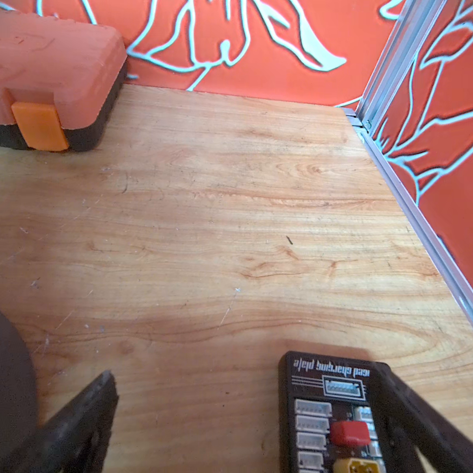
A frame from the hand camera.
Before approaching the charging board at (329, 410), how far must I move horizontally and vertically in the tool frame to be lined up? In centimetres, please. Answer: right: 5 centimetres, down: 6 centimetres
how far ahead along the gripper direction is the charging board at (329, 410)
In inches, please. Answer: approx. 1 inch
